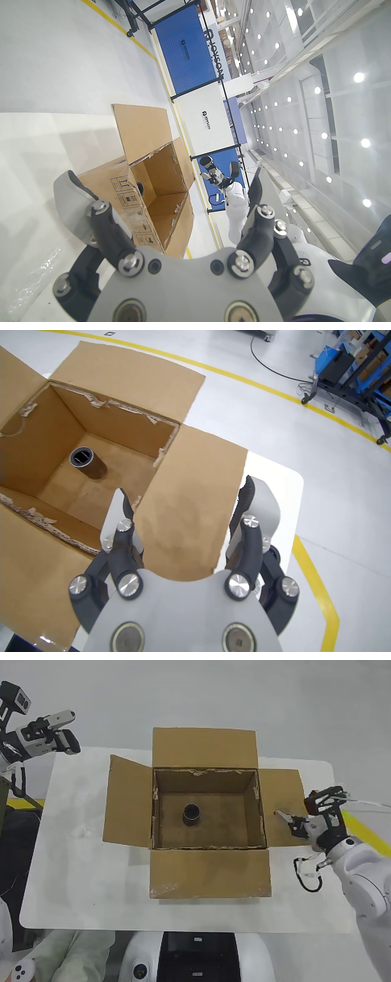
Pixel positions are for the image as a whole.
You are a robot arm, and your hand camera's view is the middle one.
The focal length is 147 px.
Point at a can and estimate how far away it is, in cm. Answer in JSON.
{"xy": [86, 462], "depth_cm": 30.3}
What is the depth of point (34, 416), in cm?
27.1
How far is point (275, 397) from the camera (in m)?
1.435
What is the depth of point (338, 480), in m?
1.142
